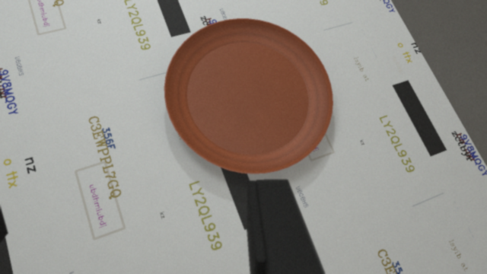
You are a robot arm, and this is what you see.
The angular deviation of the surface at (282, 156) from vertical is 63°.
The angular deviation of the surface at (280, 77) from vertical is 90°.
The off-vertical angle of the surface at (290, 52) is 65°.
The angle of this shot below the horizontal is 69°.
